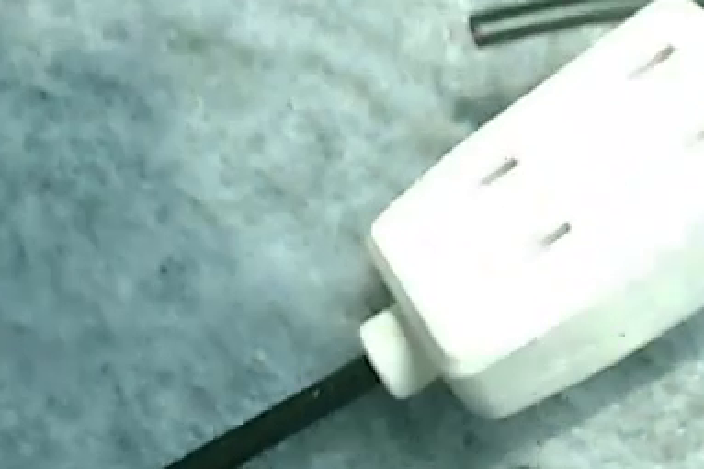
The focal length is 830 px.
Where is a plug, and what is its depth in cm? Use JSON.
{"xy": [662, 170], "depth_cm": 9.3}
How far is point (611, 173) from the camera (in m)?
0.095
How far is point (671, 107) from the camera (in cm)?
9.4
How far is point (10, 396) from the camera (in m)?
0.123
